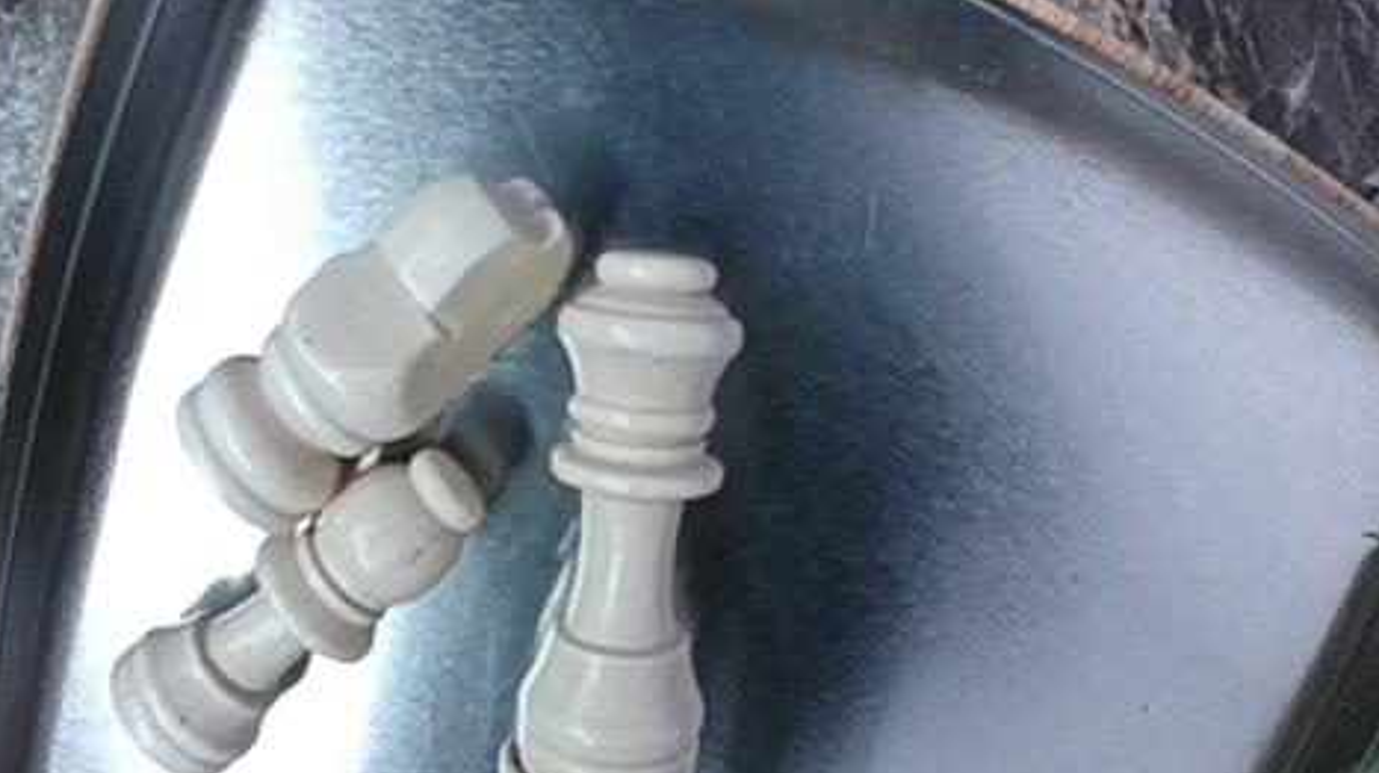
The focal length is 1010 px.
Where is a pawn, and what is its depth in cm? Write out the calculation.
Pixel: (199, 685)
Edge pixels: (261, 556), (343, 660)
Size in the image = sqrt((343 - 261)^2 + (660 - 556)^2) = 132 px
Real size: about 1.2 cm
Depth = focal length * real size / size in the image = 1010 * 1.2 / 132 = 9.2 cm
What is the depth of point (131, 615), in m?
0.107
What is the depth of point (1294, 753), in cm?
10.6
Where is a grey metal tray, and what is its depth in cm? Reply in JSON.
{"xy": [1117, 553], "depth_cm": 10.0}
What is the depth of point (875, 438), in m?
0.099
